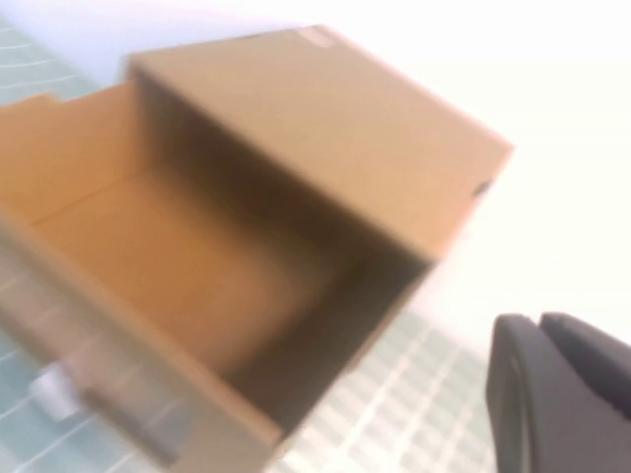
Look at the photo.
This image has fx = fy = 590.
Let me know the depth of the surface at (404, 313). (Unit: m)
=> 0.842 meters
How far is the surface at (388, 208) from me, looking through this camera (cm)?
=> 45.9 centimeters
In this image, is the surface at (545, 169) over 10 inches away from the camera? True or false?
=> true
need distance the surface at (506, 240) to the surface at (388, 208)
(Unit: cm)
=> 29.7 centimeters
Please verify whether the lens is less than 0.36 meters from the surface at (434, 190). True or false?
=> false
